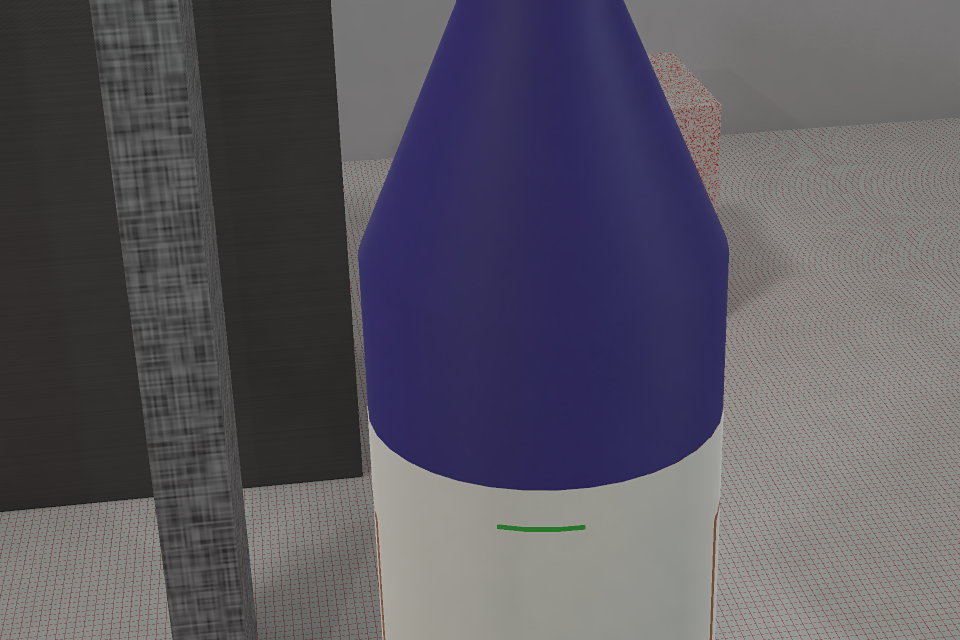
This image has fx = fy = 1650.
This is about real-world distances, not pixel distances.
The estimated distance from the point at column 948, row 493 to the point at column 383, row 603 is 1.899 meters.
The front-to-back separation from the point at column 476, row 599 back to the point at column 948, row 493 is 1.812 meters.
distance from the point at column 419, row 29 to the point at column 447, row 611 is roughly 3.030 meters
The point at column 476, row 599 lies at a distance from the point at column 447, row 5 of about 3.031 meters.
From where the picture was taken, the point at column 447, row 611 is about 0.340 meters away.
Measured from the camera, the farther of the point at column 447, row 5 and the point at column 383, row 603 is the point at column 447, row 5.
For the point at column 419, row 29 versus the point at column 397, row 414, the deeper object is the point at column 419, row 29.
